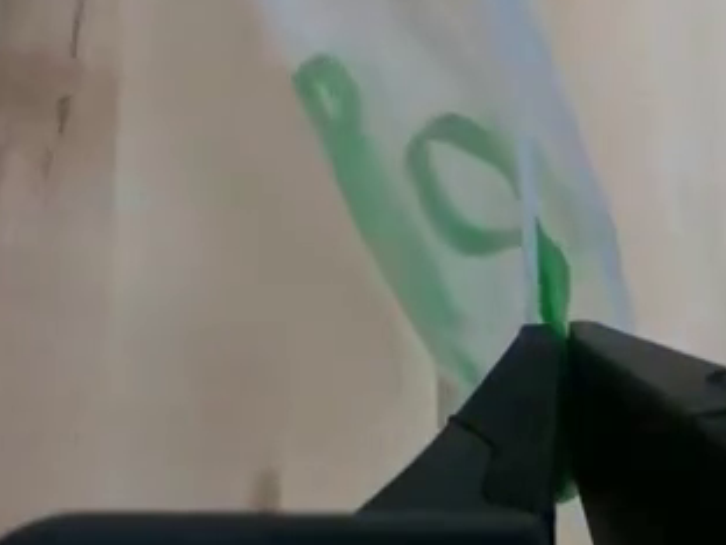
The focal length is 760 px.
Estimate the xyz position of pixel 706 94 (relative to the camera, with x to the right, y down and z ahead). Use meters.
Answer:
(0.127, -0.066, 0.261)

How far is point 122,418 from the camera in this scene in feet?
0.683

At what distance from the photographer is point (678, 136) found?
0.257 meters

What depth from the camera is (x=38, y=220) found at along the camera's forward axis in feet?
0.680

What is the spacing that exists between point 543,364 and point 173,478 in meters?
0.146

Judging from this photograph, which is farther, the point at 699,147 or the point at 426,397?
the point at 699,147

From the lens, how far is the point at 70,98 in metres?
0.211

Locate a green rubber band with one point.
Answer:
(543,289)

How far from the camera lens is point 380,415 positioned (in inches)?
8.81

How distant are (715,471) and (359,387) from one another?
0.169 metres

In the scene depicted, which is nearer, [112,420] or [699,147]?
[112,420]

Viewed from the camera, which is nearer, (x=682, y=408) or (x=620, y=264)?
(x=682, y=408)

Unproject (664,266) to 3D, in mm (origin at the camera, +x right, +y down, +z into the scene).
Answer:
(105, -2, 251)

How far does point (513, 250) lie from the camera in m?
0.230

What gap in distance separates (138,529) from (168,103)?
0.626 ft

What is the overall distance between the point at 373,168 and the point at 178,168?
2.15 inches

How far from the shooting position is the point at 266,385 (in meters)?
0.217

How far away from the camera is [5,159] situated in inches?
8.12
